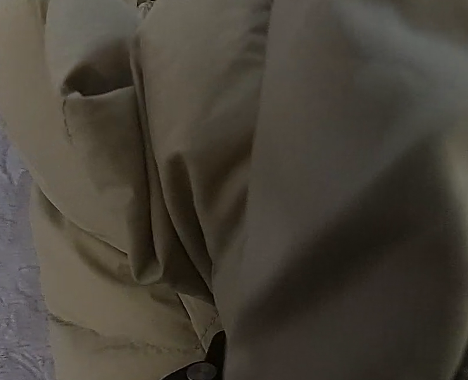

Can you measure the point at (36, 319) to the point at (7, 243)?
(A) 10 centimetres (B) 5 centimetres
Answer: (B)
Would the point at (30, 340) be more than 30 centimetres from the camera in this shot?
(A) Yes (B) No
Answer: (B)
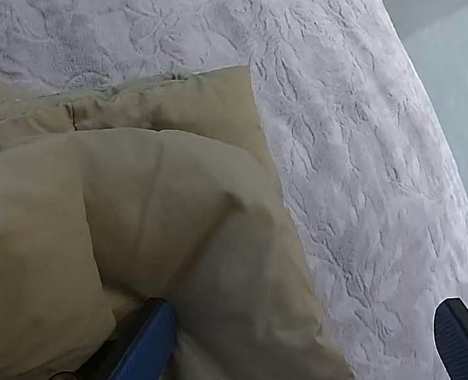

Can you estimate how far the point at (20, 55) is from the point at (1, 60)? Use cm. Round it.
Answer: 1 centimetre
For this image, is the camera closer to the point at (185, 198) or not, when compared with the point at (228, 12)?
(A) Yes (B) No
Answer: (A)
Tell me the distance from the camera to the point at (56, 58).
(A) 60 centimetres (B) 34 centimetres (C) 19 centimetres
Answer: (C)
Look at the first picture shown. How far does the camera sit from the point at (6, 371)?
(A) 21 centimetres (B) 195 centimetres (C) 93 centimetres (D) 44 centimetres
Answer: (A)
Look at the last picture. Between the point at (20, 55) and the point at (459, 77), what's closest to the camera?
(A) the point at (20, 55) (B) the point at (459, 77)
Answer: (A)
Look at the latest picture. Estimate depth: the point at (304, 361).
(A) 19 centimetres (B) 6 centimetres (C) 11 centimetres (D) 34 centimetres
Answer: (C)
